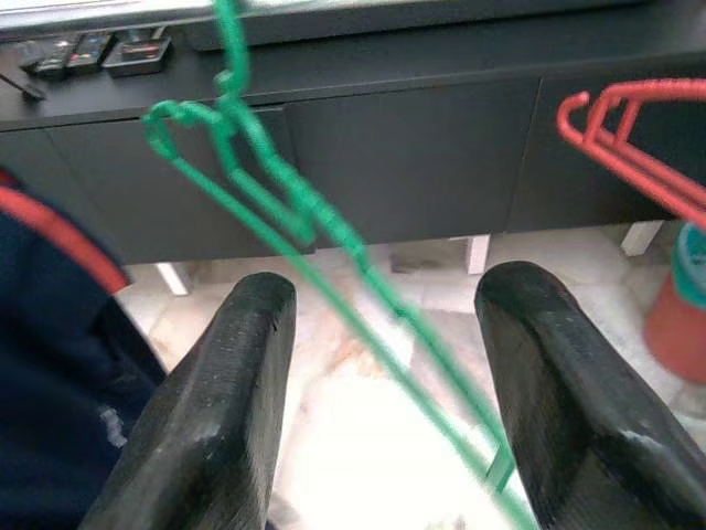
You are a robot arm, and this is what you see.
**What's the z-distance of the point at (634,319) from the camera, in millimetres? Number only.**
960

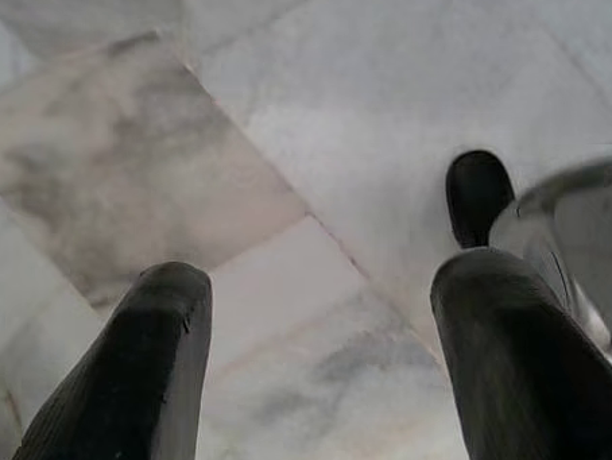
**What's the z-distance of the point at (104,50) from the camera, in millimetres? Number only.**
669

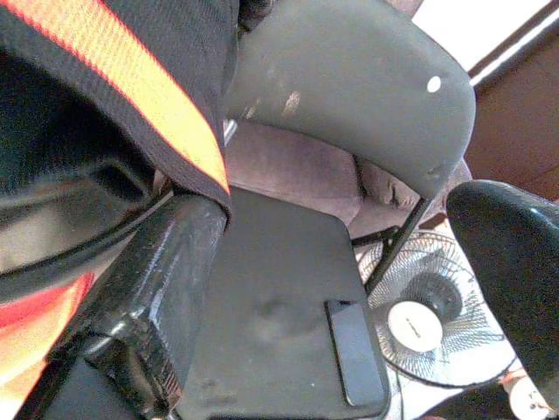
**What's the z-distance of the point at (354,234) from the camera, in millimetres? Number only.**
834

